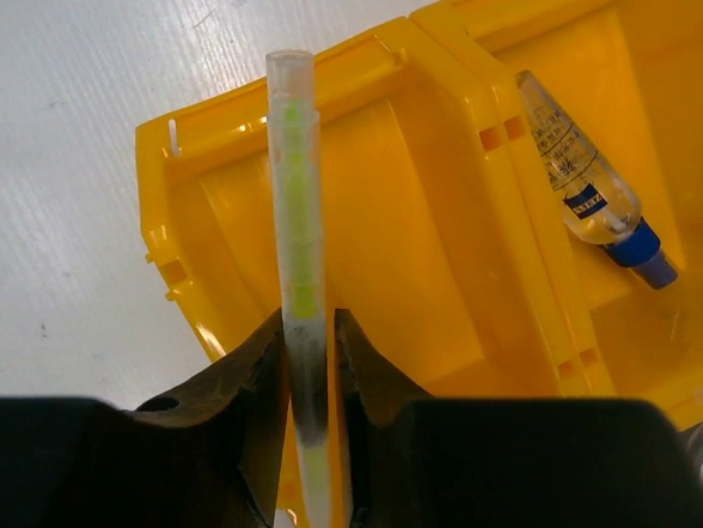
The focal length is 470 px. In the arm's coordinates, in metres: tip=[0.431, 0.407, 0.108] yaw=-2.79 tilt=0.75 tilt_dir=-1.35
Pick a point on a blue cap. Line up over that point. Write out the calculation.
Blue cap: at (634, 247)
Spot straight below the gripper: (312, 317)
Gap right in the image ≈ 0.156 m
Gap up in the image ≈ 0.014 m
Image right, in the arm's axes = (cos(yaw), sin(yaw)) = (cos(-2.79), sin(-2.79)) = (-0.939, -0.344)
Image up, in the arm's axes = (-sin(yaw), cos(yaw)) = (0.344, -0.939)
Move = gap right × image right + gap up × image up = 0.156 × (-0.939, -0.344) + 0.014 × (0.344, -0.939) = (-0.142, -0.067) m
Target = tip + move = (0.431, 0.407) + (-0.142, -0.067) = (0.289, 0.340) m
Length of the move = √((-0.142)² + (-0.067)²) = 0.157 m
Already lined up (within 0.02 m)? 0.157 ≥ 0.02, so no
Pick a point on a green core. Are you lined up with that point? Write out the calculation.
Green core: at (295, 189)
Spot straight below the gripper: (312, 317)
Gap right in the image ≈ -0.007 m
Gap up in the image ≈ 0.039 m
Image right, in the arm's axes = (cos(yaw), sin(yaw)) = (cos(-2.79), sin(-2.79)) = (-0.939, -0.344)
Image up, in the arm's axes = (-sin(yaw), cos(yaw)) = (0.344, -0.939)
Move = gap right × image right + gap up × image up = -0.007 × (-0.939, -0.344) + 0.039 × (0.344, -0.939) = (0.020, -0.034) m
Target = tip + move = (0.431, 0.407) + (0.020, -0.034) = (0.451, 0.373) m
Length of the move = √(0.020² + (-0.034)²) = 0.039 m
Lined up (within 0.02 m)? 0.039 ≥ 0.02, so no
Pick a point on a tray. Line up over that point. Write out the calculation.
Tray: at (439, 249)
Spot straight below the gripper: (312, 317)
Gap right in the image ≈ 0.069 m
Gap up in the image ≈ 0.012 m
Image right, in the arm's axes = (cos(yaw), sin(yaw)) = (cos(-2.79), sin(-2.79)) = (-0.939, -0.344)
Image up, in the arm's axes = (-sin(yaw), cos(yaw)) = (0.344, -0.939)
Move = gap right × image right + gap up × image up = 0.069 × (-0.939, -0.344) + 0.012 × (0.344, -0.939) = (-0.061, -0.035) m
Target = tip + move = (0.431, 0.407) + (-0.061, -0.035) = (0.370, 0.372) m
Length of the move = √((-0.061)² + (-0.035)²) = 0.070 m
Already lined up (within 0.02 m)? 0.070 ≥ 0.02, so no
